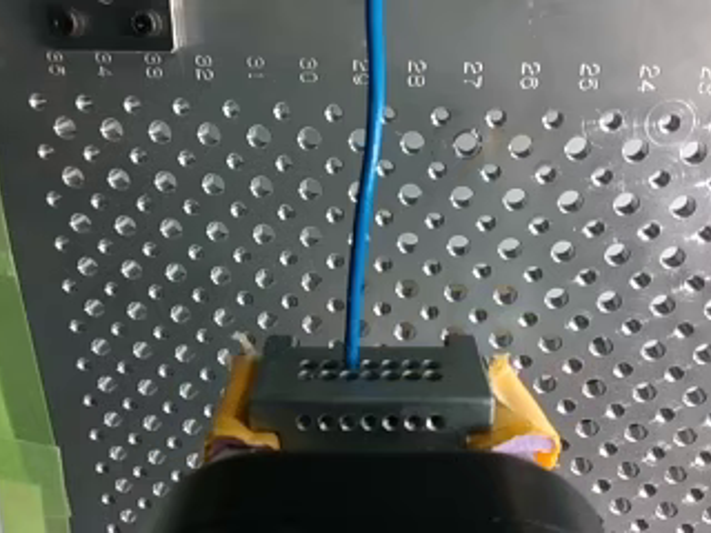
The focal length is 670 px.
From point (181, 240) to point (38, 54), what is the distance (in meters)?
0.089

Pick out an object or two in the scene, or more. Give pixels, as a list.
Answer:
- blue cable (361, 223)
- black perforated block (369, 394)

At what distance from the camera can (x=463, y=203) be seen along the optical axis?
0.859 ft

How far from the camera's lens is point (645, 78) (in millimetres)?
234

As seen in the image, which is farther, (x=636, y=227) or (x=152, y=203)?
(x=152, y=203)

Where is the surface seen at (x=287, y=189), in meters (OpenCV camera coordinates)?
(-0.027, -0.031, 0.268)

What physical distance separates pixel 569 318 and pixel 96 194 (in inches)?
7.95

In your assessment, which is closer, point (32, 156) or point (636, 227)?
point (636, 227)

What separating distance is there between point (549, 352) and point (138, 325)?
181 mm

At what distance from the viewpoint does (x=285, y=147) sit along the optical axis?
0.262m

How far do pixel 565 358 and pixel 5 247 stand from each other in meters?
0.247

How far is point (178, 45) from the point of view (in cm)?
25.2

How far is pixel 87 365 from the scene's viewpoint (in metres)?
0.318

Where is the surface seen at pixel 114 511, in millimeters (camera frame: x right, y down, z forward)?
(-126, 129, 349)

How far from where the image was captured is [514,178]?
0.831ft

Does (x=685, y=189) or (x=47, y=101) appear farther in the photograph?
(x=47, y=101)

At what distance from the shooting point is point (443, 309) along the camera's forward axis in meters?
0.278

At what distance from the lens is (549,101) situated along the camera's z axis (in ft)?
0.791
